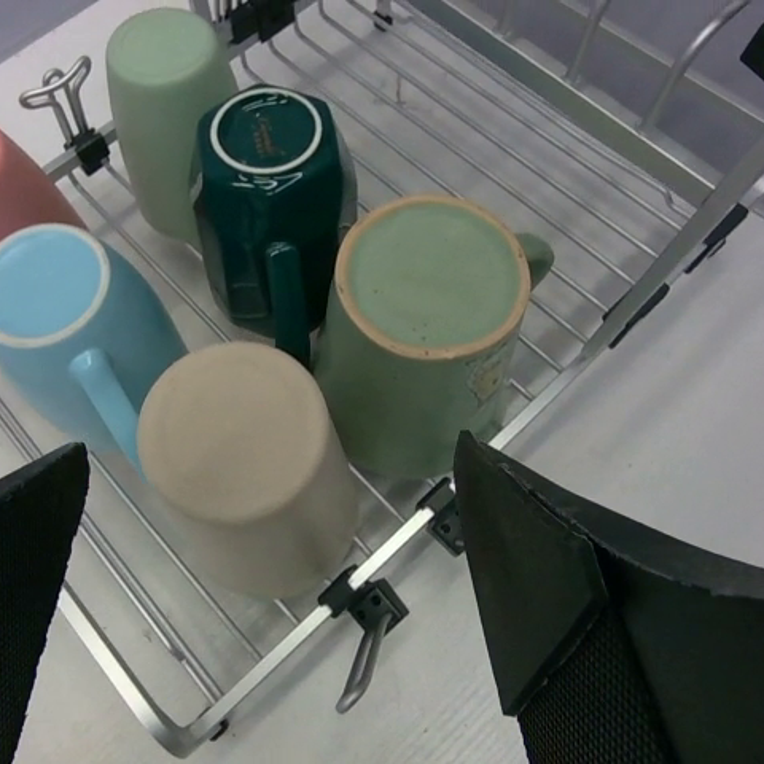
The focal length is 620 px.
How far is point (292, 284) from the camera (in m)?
0.274
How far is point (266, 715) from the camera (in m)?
0.318
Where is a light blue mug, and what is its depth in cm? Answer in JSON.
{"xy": [69, 319], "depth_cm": 24.0}
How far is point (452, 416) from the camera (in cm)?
25.9
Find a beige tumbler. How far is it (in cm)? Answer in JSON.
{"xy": [239, 446], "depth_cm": 19.1}
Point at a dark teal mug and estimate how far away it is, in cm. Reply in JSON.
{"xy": [274, 191], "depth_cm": 25.2}
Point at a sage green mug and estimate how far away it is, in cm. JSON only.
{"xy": [433, 279], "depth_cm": 23.3}
